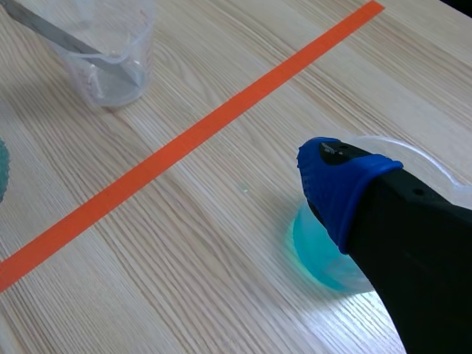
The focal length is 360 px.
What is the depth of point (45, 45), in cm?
39.1
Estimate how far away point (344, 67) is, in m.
0.383
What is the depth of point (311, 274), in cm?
27.1
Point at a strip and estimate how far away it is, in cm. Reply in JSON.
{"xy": [4, 275], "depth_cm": 27.4}
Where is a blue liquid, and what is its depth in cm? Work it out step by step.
Position in the image: (333, 268)
Endpoints: (294, 221), (352, 292)
Apparent size = √((352 − 294)² + (292 − 221)²) = 92 px
Actual size ≈ 6.4 cm
Depth = focal length × actual size / apparent size = 360 × 6.4 / 92 = 25.0 cm
